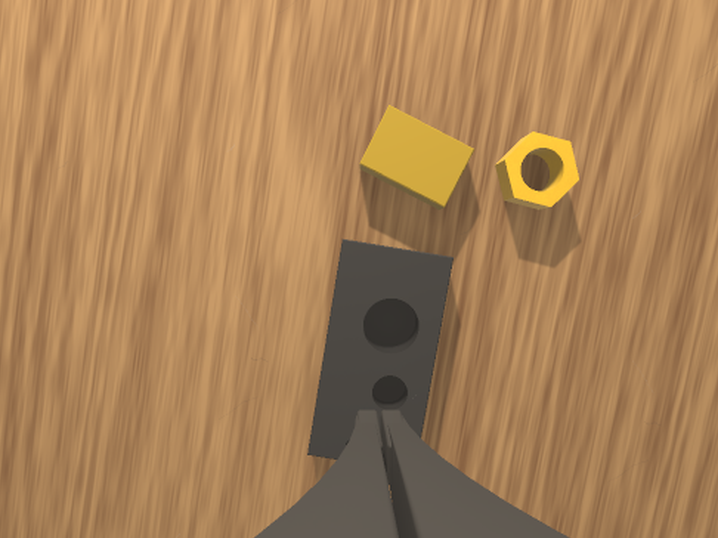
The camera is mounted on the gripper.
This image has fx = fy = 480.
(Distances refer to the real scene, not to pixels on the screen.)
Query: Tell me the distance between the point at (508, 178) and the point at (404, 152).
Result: 41 mm
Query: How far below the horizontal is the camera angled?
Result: 87 deg
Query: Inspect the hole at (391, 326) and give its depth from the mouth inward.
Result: 12 mm
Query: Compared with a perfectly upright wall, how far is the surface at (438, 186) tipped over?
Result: 90 deg
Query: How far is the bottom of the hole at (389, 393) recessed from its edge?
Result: 10 mm
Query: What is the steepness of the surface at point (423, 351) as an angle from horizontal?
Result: 0 deg
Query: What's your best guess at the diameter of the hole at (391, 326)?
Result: 22 mm
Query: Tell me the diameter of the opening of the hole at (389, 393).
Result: 14 mm
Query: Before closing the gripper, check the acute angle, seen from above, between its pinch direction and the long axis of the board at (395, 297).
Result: 81 deg
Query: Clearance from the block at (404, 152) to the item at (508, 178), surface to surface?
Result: 12 mm
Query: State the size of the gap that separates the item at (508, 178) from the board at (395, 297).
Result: 33 mm
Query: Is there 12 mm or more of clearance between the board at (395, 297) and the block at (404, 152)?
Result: yes
